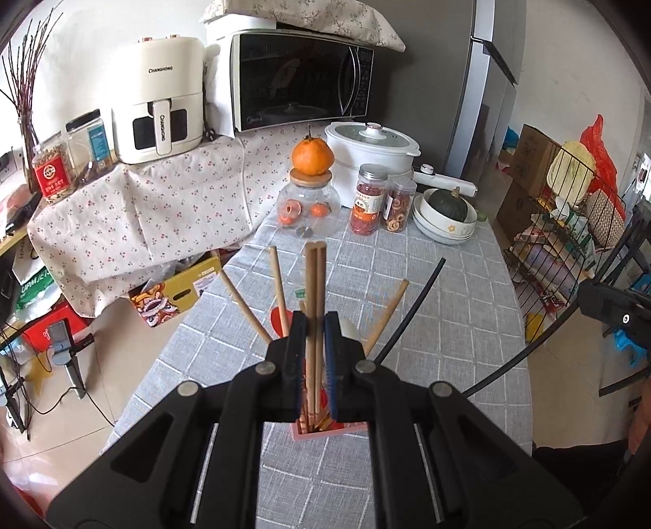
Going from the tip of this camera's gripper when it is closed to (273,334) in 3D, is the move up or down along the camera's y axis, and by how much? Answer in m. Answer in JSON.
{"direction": "down", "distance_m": 0.079}

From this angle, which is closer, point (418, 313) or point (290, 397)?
point (290, 397)

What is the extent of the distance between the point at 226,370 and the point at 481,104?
94.1 cm

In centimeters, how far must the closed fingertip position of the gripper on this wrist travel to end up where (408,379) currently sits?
26.4

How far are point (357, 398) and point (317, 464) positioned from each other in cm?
25.2

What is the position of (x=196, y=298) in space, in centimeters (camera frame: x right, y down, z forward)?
(-33.5, 12.0, 65.2)

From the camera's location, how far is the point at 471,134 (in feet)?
2.055

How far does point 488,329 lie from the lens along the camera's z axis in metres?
0.371

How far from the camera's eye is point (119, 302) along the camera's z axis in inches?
24.69

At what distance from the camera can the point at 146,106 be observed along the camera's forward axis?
360 millimetres

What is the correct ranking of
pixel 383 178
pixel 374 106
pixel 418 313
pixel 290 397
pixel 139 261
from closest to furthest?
pixel 290 397, pixel 418 313, pixel 383 178, pixel 139 261, pixel 374 106

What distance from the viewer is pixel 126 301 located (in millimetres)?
634

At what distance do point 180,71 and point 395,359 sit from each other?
0.680 meters

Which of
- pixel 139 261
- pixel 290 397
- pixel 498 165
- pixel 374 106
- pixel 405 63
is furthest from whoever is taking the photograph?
pixel 498 165

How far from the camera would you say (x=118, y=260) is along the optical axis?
469 mm

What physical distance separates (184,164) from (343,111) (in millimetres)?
477

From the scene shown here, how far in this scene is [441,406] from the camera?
0.184 ft

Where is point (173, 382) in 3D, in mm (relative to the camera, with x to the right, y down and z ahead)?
(-194, 174, 274)

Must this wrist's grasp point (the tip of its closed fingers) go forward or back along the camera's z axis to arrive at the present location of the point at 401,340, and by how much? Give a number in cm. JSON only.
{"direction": "forward", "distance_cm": 22.6}

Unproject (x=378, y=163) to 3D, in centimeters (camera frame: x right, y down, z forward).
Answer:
(13.7, -19.7, 49.5)

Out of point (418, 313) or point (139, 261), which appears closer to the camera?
point (418, 313)

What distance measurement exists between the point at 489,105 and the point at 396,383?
994 mm

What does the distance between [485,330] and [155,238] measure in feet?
2.437

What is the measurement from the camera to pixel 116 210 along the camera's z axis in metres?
0.424

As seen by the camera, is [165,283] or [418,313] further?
[165,283]

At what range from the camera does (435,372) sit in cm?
31.5

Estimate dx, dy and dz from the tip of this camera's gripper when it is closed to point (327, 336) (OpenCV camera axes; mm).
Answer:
(6, -1, -30)
